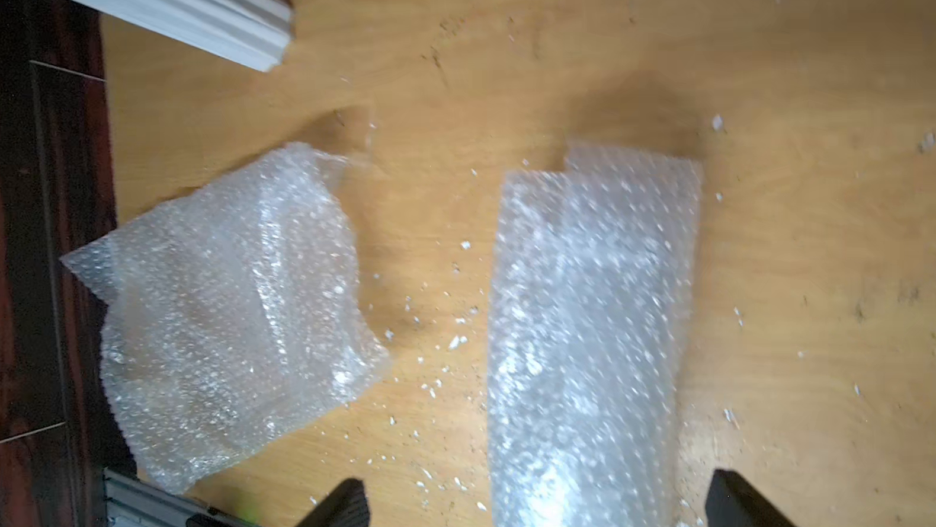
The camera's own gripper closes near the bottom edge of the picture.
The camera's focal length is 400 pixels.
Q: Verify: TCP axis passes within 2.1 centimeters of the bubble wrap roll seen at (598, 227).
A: no
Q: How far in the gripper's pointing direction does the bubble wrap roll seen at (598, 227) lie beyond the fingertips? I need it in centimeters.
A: 12.8 centimeters
